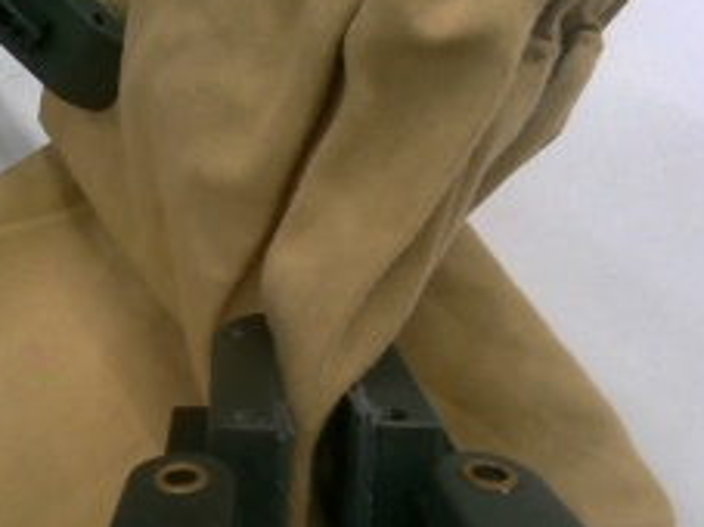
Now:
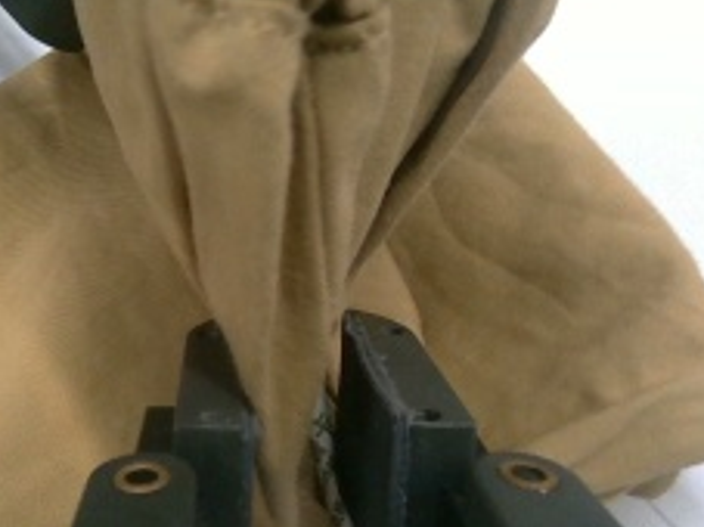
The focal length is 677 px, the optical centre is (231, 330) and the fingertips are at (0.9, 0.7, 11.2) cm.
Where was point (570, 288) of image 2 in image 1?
[511, 424]
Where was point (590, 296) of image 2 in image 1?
[530, 433]
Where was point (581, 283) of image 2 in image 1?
[521, 421]
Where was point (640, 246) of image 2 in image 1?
[573, 392]
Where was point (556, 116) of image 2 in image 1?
[492, 265]
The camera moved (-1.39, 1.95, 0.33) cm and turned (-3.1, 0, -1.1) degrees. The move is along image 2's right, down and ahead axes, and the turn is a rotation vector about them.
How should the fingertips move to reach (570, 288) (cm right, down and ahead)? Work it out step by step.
Same point in image 1: (511, 424)
Lens distortion: small
Corrected for the turn = (511, 424) rotated by (3.1, 0, 1.1) degrees = (508, 392)
Shift in y = 392 - 288 = 104 px
Pixels from centre = 392 - 330 = 62 px
Depth = (focal length · move down - pixels from centre · move ahead) / shift = (677 · 1.95 - 62 · 0.33) / 104 = (1320.15 - 20.46) / 104 = 1299.69 / 104 = 12.5 cm
Right of the camera = (x - centre x) · depth / focal length = (570 - 231) · 12.5 / 677 = 6.3 cm
Down from the camera = (y - centre y) · depth / focal length = (288 - 330) · 12.5 / 677 = -0.8 cm
Offset = (right, down, depth) - fingertips = (6.3, -0.8, 12.5) - (0.9, 0.7, 11.2) = (5.4, -1.5, 1.3) cm
Would closing now pinch that exact spot? no
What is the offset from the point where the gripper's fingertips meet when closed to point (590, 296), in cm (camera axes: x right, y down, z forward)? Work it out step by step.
Same point in image 1: (530, 433)
Lens distortion: small
Corrected for the turn = (530, 433) rotated by (3.1, 0, 1.1) degrees = (526, 401)
Shift in y = 401 - 296 = 105 px
Pixels from centre = 401 - 330 = 71 px
Depth = (focal length · move down - pixels from centre · move ahead) / shift = (677 · 1.95 - 71 · 0.33) / 105 = (1320.15 - 23.43) / 105 = 1296.72 / 105 = 12.3 cm
Right of the camera = (x - centre x) · depth / focal length = (590 - 231) · 12.3 / 677 = 6.5 cm
Down from the camera = (y - centre y) · depth / focal length = (296 - 330) · 12.3 / 677 = -0.6 cm
Offset = (right, down, depth) - fingertips = (6.5, -0.6, 12.3) - (0.9, 0.7, 11.2) = (5.6, -1.3, 1.1) cm
Would closing now pinch that exact spot? no
